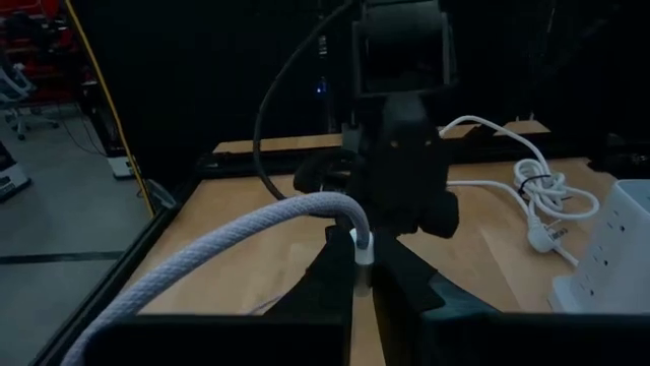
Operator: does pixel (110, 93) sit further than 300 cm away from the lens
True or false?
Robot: false
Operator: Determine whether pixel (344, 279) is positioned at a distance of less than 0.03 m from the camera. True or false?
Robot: false
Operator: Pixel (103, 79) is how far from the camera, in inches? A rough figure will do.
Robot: 48 in
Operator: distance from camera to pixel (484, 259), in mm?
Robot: 417 mm
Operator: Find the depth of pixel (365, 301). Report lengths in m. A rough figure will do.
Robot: 0.38 m
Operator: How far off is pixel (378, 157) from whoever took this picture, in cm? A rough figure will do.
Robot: 25 cm
